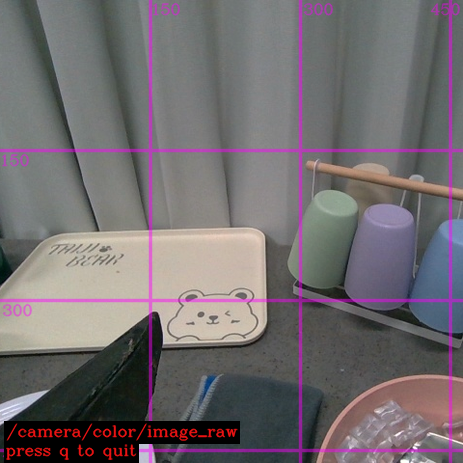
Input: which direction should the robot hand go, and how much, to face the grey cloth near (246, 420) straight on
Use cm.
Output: left by 4.0, down by 26.4
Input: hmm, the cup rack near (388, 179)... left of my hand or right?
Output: right
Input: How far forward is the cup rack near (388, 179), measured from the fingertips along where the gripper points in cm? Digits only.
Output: 37.2
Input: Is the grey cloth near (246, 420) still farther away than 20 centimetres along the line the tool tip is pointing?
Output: No
